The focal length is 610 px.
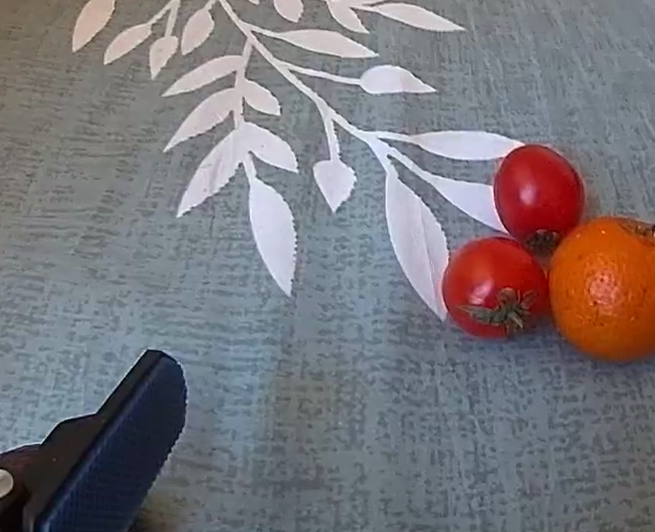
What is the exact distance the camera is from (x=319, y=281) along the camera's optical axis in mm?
173

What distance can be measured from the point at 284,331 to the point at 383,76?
0.119m

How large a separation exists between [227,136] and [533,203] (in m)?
0.110

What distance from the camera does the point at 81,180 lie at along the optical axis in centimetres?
20.5

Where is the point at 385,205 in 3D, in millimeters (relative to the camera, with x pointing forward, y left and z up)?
(189, -18, 19)

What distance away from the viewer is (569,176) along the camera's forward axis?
0.541 feet

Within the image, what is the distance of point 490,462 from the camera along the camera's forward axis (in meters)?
0.135

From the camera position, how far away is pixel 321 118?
21.8 centimetres

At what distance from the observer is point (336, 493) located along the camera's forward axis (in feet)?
0.439

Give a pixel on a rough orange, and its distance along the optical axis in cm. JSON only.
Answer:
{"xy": [621, 286], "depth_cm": 13.2}

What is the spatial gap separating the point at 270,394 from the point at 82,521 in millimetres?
77

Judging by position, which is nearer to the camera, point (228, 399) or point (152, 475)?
point (152, 475)

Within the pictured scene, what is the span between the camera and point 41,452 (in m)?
0.084

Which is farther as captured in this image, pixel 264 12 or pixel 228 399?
pixel 264 12

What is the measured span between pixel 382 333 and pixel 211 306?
48 millimetres

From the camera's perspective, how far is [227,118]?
0.729 ft

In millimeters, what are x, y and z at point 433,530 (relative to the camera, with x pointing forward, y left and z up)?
(126, -21, -59)

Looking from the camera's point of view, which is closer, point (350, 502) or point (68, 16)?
point (350, 502)
